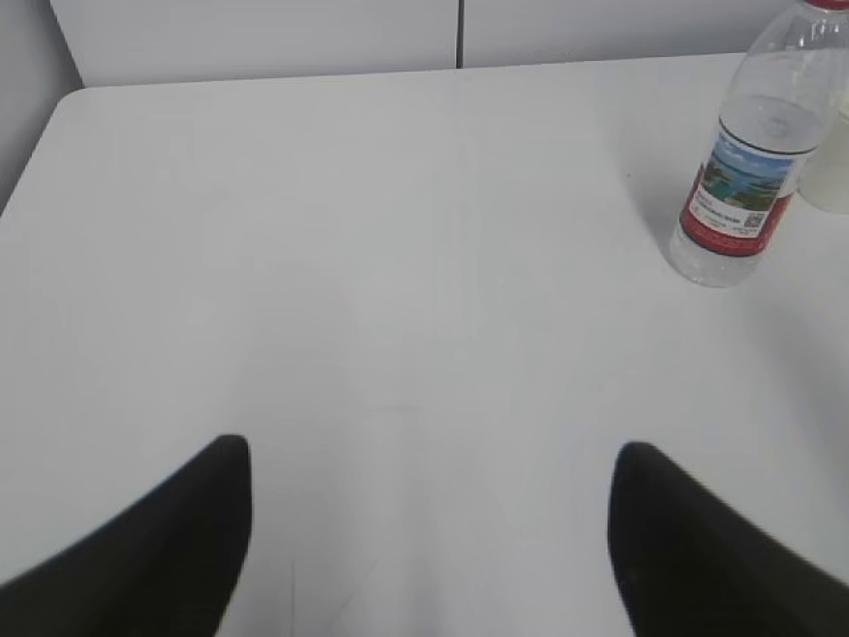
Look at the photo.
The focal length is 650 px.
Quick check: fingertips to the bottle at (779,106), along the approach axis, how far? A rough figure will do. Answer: Around 29cm to go.
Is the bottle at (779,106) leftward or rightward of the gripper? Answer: The answer is right.
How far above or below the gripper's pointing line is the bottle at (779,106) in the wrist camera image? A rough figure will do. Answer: 4cm up.
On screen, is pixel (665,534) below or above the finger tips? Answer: In the frame, pixel (665,534) is below the finger tips.
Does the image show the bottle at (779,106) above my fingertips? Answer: Yes.
